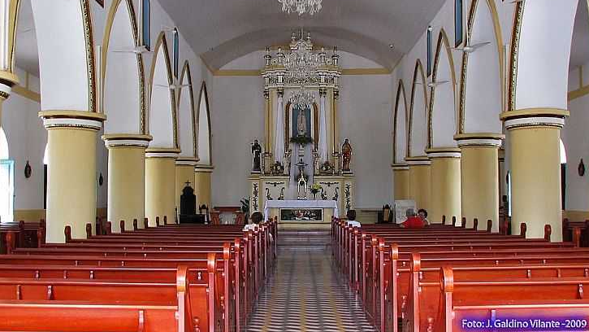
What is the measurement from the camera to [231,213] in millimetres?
25899

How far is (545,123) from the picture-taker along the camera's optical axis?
1152cm

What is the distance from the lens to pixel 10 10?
843 cm

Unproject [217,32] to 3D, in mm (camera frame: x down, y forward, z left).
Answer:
(-4106, 22164, 2387)

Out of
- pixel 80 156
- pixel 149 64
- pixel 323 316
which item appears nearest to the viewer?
pixel 323 316

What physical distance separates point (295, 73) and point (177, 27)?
526 centimetres

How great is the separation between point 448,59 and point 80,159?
930 centimetres

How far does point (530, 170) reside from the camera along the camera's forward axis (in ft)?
38.1

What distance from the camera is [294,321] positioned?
8397 millimetres

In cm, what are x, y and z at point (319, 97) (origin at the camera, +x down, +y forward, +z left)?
(-247, 2587, -91)

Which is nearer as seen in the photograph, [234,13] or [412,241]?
[412,241]

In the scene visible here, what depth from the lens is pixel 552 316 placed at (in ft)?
12.4

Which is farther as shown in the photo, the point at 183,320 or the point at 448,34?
the point at 448,34

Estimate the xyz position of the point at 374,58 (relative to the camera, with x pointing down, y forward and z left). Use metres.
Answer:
(-3.90, 26.24, -2.93)

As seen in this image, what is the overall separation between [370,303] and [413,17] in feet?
40.4

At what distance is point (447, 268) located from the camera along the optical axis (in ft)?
12.6

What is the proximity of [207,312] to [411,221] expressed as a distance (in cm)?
866

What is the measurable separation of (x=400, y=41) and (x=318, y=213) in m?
5.94

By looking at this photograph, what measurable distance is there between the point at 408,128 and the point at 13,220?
12.2 m

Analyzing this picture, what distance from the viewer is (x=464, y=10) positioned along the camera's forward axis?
14.8 meters

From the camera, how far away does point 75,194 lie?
11.5 meters

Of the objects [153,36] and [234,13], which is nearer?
[153,36]

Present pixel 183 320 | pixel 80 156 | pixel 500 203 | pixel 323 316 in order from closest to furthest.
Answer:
pixel 183 320, pixel 323 316, pixel 80 156, pixel 500 203
